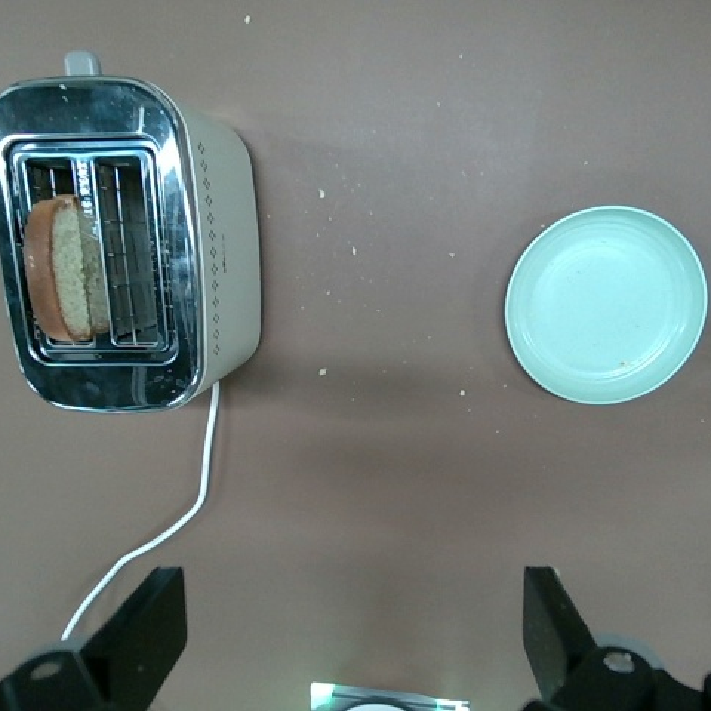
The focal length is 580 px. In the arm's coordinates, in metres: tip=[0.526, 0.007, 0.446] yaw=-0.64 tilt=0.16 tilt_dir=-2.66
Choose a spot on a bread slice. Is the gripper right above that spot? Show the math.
Bread slice: pixel (59, 245)
Spot straight below the gripper: (413, 319)
Offset right in the picture ≈ -0.235 m
Offset up in the picture ≈ 0.089 m
Picture right, in the arm's axes = (cos(yaw), sin(yaw)) = (cos(-0.64), sin(-0.64)) = (0.802, -0.597)
Picture up, in the arm's axes = (-sin(yaw), cos(yaw)) = (0.597, 0.802)
Move = offset right * picture right + offset up * picture up = -0.235 * (0.802, -0.597) + 0.089 * (0.597, 0.802) = (-0.135, 0.212) m
Target = tip + move = (0.526, 0.007) + (-0.135, 0.212) = (0.391, 0.219) m
Length of the move = sqrt((-0.135)^2 + 0.212^2) = 0.251 m
Lined up (within 0.02 m)? 0.251 >= 0.02, so no
